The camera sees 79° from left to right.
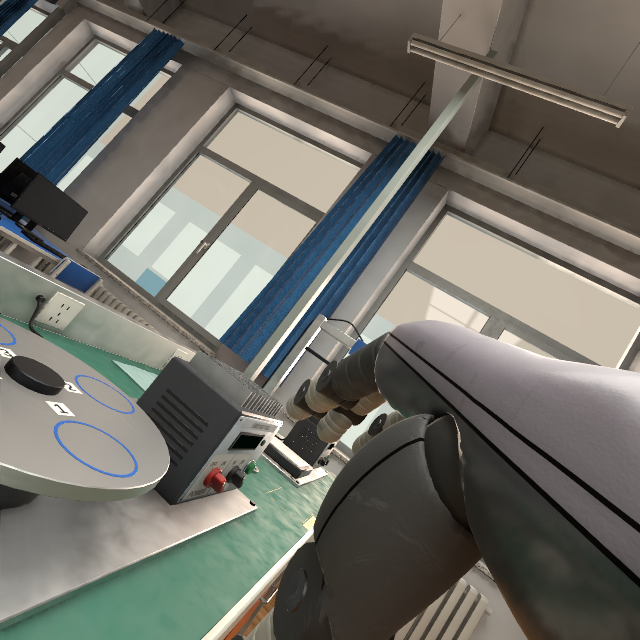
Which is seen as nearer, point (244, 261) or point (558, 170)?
point (558, 170)

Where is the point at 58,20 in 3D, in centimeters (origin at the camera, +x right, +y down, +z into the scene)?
(-335.2, -383.9, 497.2)

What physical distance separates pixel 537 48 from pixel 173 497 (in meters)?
3.398

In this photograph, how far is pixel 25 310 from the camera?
0.791 m

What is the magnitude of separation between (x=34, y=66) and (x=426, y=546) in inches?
262.99

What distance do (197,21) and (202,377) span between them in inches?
215.73

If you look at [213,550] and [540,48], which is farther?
[540,48]

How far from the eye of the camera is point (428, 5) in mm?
2838

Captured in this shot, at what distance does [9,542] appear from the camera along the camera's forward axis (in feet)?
0.970

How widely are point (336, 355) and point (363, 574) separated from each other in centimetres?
314.1

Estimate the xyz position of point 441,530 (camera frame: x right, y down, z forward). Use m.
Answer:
(0.021, 0.037, 0.068)

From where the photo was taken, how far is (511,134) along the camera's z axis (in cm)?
330.7

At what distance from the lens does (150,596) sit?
0.357 meters

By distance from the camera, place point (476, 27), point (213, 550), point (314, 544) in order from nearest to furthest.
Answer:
point (314, 544), point (213, 550), point (476, 27)

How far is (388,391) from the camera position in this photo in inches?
4.20

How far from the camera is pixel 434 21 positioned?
2.909 metres

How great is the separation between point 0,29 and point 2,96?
85.8cm

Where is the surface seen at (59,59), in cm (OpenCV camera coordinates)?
(-331.2, -331.2, 493.3)

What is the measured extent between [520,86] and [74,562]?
8.507 ft

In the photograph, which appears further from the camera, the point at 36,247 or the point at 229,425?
the point at 36,247

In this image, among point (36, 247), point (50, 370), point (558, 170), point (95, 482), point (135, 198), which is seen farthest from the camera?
point (135, 198)

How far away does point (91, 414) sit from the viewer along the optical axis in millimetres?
377

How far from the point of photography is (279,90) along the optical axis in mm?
3845
